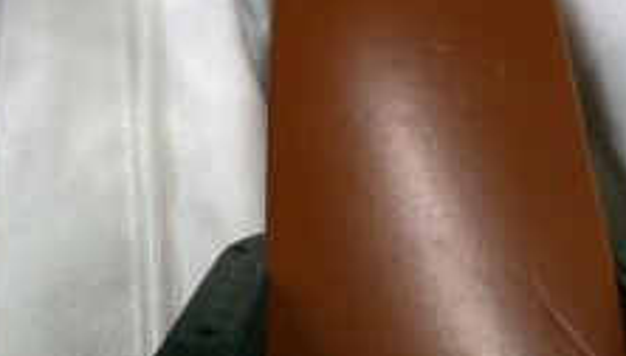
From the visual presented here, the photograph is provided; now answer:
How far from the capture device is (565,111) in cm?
9.1

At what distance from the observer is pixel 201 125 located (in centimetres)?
14.4

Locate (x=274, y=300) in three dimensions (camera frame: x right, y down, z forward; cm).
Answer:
(-0.5, 1.6, 8.1)

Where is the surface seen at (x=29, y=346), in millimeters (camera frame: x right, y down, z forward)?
(-51, 30, 113)

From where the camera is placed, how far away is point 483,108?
9.4cm

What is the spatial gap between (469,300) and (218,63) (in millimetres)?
96

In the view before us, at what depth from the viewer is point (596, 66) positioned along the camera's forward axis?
0.425 ft

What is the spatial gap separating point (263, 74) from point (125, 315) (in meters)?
0.065

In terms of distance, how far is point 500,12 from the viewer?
0.101 m

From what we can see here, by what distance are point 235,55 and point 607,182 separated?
0.090 metres

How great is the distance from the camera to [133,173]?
0.475 ft

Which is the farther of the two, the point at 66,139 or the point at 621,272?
the point at 66,139

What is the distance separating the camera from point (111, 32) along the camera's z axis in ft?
0.535

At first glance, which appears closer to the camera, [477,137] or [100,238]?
[477,137]

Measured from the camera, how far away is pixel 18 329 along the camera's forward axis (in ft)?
0.391

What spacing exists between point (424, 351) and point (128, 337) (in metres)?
0.061

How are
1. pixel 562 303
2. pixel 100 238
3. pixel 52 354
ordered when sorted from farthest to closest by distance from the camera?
pixel 100 238 → pixel 52 354 → pixel 562 303

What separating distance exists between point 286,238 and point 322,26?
3.8 cm

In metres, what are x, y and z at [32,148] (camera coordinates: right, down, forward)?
(-0.062, -0.006, 0.146)

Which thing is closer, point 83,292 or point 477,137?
point 477,137

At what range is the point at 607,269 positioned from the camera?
0.078 metres

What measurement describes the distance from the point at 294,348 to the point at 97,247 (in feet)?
0.237

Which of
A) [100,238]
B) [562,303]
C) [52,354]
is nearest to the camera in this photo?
[562,303]
